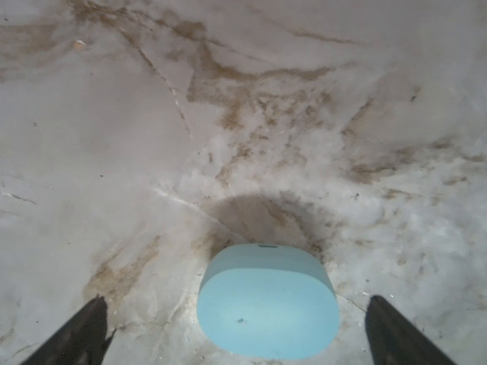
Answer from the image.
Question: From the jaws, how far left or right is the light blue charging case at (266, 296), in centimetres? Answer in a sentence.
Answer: The lateral move that lines the hand up with the light blue charging case at (266, 296) is 1.2 centimeters right.

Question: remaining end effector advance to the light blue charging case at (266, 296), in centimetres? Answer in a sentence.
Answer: Along the tool axis, the light blue charging case at (266, 296) sits beyond the tool tip by 1.7 centimeters.

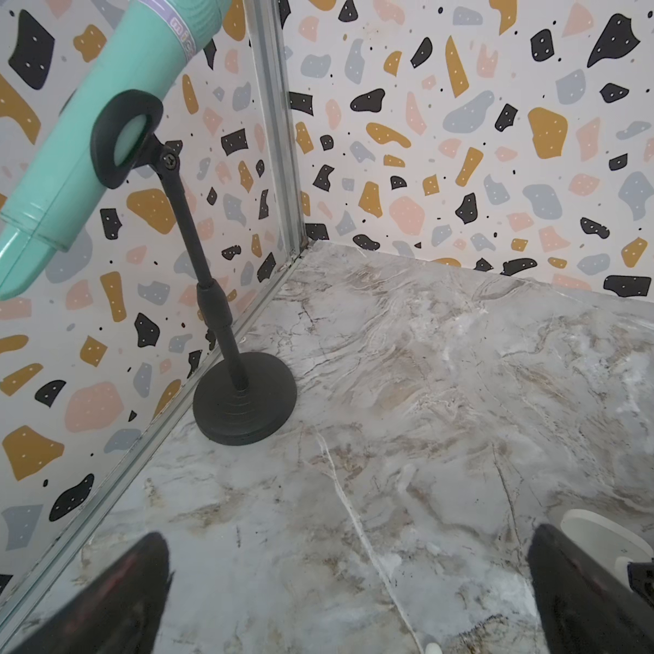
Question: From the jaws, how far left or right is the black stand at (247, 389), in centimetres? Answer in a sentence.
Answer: The lateral move that lines the hand up with the black stand at (247, 389) is 11.1 centimeters left.

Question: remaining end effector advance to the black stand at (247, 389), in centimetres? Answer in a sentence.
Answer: Along the tool axis, the black stand at (247, 389) sits beyond the tool tip by 27.4 centimeters.

